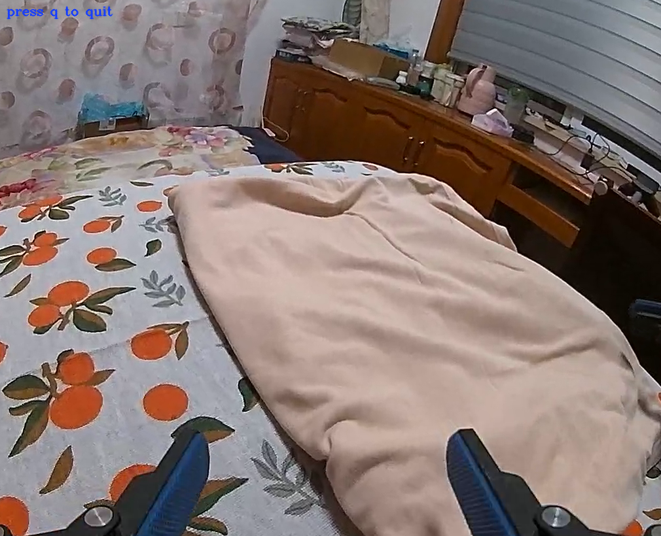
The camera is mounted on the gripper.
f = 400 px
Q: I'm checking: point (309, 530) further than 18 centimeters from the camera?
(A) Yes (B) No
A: (B) No
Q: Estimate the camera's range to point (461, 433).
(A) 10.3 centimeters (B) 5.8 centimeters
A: (A) 10.3 centimeters
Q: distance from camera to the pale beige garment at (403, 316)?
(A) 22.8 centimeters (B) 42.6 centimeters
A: (A) 22.8 centimeters
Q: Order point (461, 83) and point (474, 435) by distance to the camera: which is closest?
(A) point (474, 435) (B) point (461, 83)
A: (A) point (474, 435)
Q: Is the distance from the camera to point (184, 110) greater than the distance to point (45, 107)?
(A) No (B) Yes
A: (B) Yes
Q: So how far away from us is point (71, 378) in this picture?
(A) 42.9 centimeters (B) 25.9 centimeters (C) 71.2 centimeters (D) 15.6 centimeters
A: (D) 15.6 centimeters
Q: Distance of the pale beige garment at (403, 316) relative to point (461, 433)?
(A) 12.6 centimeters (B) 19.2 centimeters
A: (A) 12.6 centimeters
